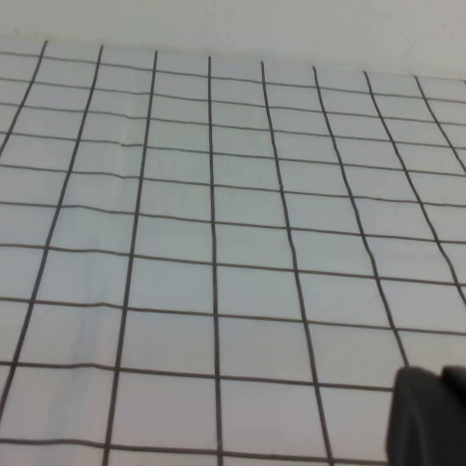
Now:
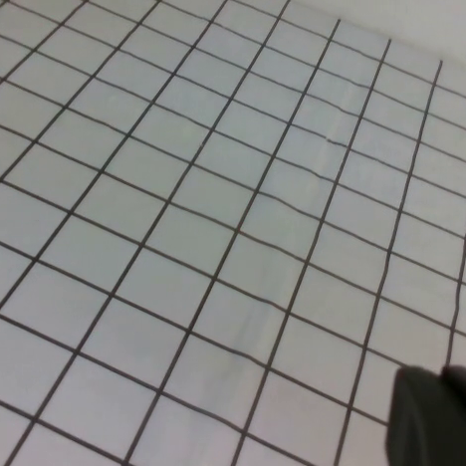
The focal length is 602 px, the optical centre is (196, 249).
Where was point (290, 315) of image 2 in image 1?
[128, 310]
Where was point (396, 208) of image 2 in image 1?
[208, 184]
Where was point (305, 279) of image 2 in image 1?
[134, 271]
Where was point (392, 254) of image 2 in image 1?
[216, 223]
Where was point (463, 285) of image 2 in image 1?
[292, 230]
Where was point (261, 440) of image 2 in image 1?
[129, 447]
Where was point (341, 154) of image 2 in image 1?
[138, 153]
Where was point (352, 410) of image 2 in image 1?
[221, 379]
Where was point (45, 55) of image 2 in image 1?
out of view
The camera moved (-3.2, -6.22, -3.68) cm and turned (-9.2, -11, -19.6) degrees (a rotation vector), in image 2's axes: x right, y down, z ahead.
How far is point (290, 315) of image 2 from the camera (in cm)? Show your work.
Same point in image 1: (128, 310)
Lens distortion: small
Without the rotation = (128, 310) rotated by (9.2, 11, 19.6) degrees = (242, 208)
Shift in y = 208 - 315 = -107 px
Pixels from centre = 208 - 249 = -41 px
Depth = (focal length × move down - pixels from centre × move ahead) / shift = (602 × (-6.22) - (-41) × (-3.68)) / (-107) = (-3744.44 - 150.88) / (-107) = -3895.32 / (-107) = 36.4 cm
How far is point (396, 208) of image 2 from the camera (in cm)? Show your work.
Same point in image 1: (208, 184)
Lens distortion: small
Without the rotation = (208, 184) rotated by (9.2, 11, 19.6) degrees = (365, 111)
Shift in y = 111 - 208 = -97 px
Pixels from centre = 111 - 249 = -138 px
Depth = (focal length × move down - pixels from centre × move ahead) / shift = (602 × (-6.22) - (-138) × (-3.68)) / (-97) = (-3744.44 - 507.84) / (-97) = -4252.28 / (-97) = 43.8 cm
